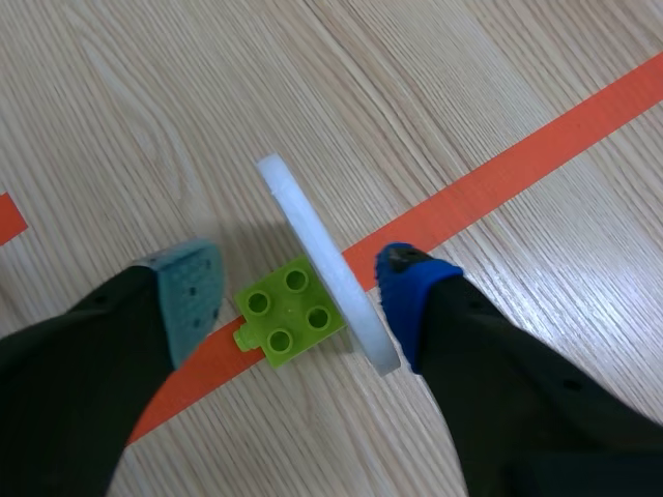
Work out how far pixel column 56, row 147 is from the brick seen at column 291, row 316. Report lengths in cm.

13.9 cm

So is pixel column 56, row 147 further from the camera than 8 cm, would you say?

yes

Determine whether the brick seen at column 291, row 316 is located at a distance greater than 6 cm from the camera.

yes

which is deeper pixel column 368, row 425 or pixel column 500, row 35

pixel column 500, row 35

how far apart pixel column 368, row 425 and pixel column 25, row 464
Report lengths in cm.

12.5 cm

